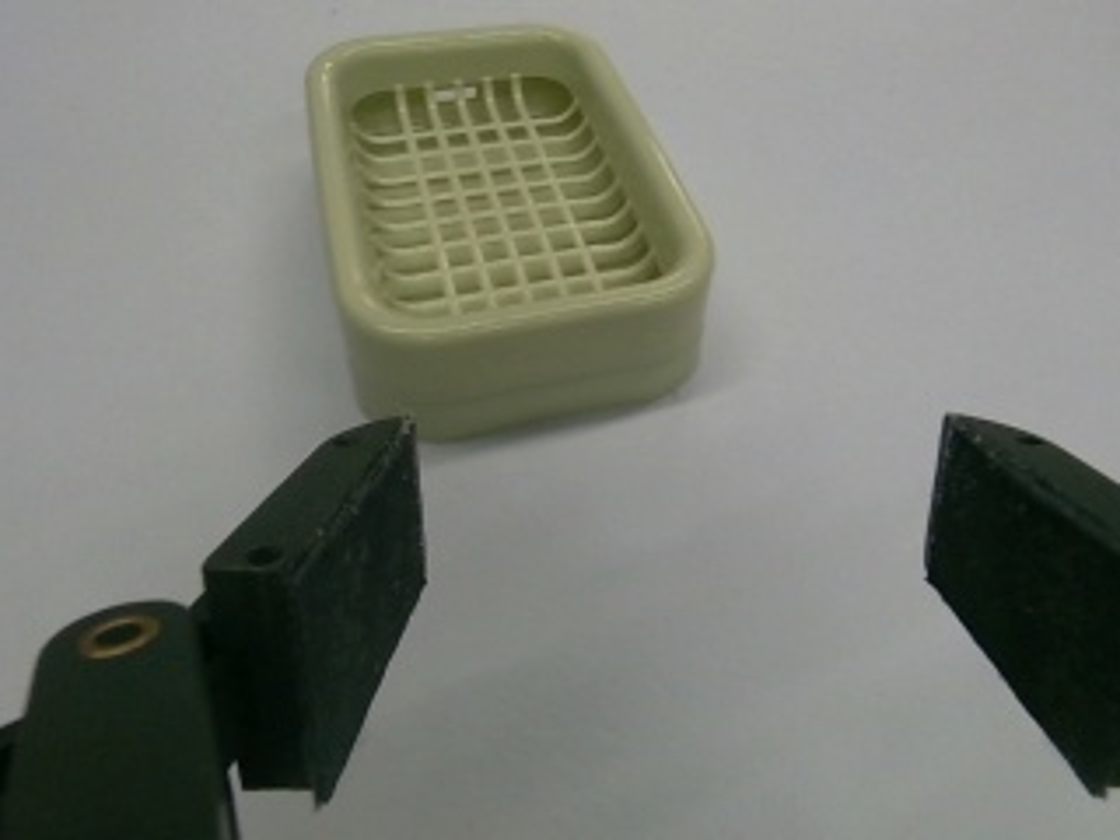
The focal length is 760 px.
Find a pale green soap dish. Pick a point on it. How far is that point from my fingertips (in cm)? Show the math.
Where the fingertips would meet: at (663, 470), depth: about 11.4 cm
Pale green soap dish: at (519, 236), depth: about 19.5 cm
Ahead = object depth - fingertip depth = 19.5 - 11.4 = 8.1 cm
Right of the fingertips: about -3.0 cm
Down from the fingertips: about -5.5 cm
Straight-line distance = sqrt(ahead^2 + right^2 + down^2) = sqrt(8.1^2 + (-3.0)^2 + (-5.5)^2) = 10.2 cm
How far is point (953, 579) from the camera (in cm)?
9.6
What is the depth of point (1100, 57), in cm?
30.4
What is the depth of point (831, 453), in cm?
18.1
